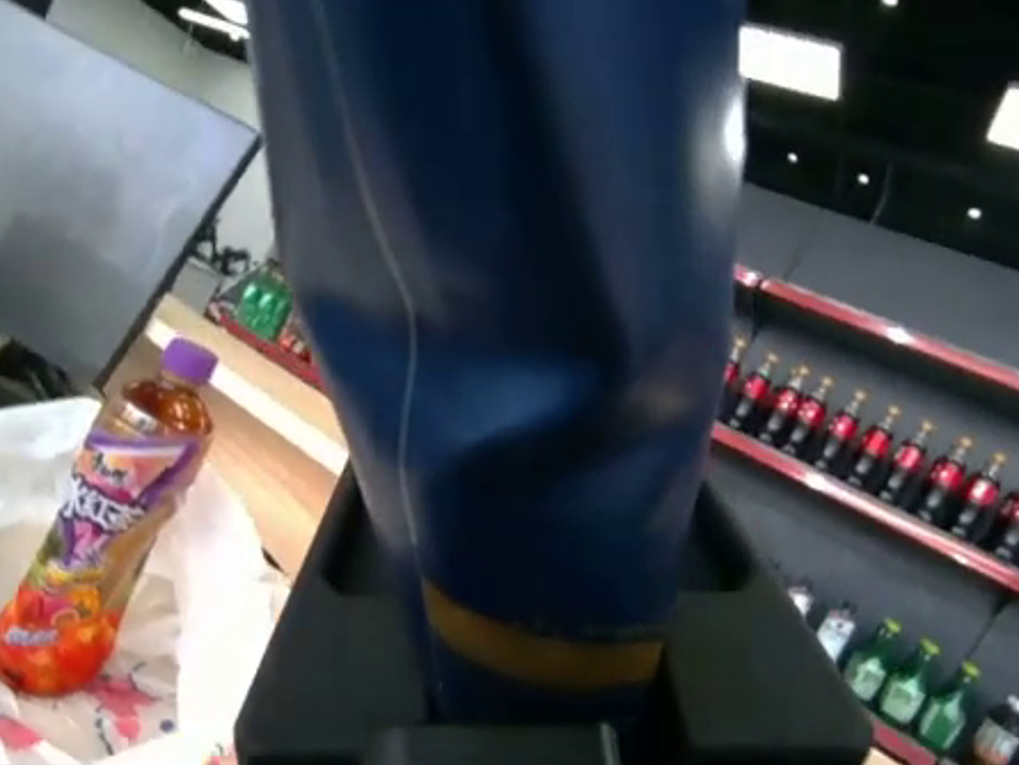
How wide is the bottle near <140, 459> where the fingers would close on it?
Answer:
~5.4 cm
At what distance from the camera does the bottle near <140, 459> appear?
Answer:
~41.8 cm
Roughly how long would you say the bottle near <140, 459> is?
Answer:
~21.9 cm
